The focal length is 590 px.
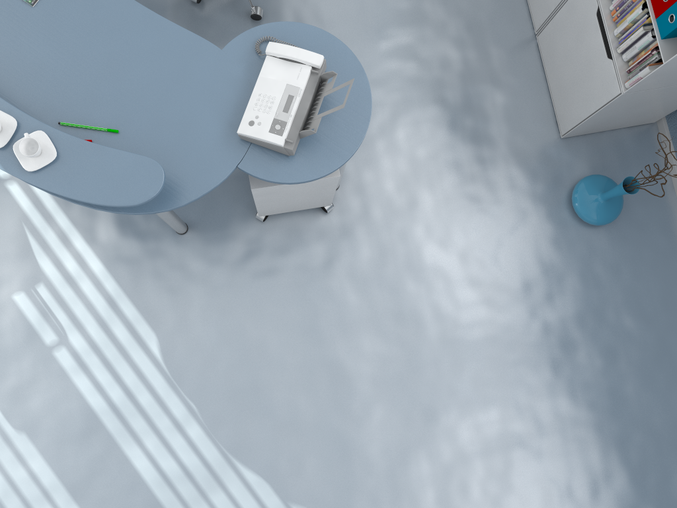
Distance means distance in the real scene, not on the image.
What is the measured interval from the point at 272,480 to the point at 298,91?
1740 mm

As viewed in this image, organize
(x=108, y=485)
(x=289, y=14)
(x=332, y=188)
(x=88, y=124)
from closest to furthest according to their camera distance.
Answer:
(x=88, y=124) < (x=332, y=188) < (x=108, y=485) < (x=289, y=14)

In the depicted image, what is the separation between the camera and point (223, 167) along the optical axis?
2103mm

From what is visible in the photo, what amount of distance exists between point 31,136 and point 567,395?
2556 millimetres

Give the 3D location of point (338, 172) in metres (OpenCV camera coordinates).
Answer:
(0.00, -0.32, 2.29)

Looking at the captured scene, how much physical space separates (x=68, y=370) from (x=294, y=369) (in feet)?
3.40

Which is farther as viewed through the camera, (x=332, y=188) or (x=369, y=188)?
(x=369, y=188)

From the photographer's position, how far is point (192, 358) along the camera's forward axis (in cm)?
274

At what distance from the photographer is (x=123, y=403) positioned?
269 centimetres

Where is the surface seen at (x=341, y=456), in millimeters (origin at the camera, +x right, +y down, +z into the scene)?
(14, 946, 2737)

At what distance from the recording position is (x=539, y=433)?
2.82 meters

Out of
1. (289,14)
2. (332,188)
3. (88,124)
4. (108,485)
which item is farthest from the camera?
(289,14)

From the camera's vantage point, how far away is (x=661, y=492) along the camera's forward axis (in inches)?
112

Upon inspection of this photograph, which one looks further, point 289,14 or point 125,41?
point 289,14

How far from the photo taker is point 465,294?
2.89m

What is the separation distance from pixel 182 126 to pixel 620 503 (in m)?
2.63

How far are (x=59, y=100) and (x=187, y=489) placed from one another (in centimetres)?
174

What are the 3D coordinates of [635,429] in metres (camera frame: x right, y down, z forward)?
(1.45, 0.86, 2.86)

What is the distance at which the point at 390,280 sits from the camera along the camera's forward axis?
2865 millimetres

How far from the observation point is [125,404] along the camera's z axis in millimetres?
2691

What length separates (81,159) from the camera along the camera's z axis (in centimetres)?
193

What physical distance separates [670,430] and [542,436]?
0.65 meters
